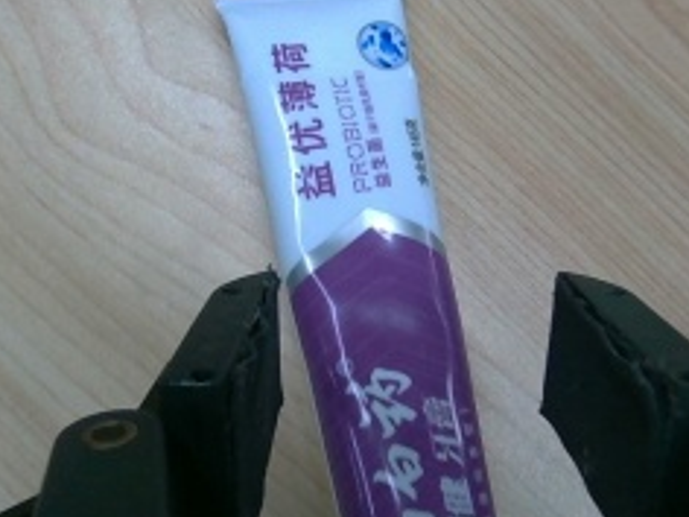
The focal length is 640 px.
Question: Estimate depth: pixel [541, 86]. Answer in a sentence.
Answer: The camera is 16.0 cm from pixel [541, 86].

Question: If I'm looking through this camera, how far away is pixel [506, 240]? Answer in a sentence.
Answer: I'd estimate 15.2 cm.

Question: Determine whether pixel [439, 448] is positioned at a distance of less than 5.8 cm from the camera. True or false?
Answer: false

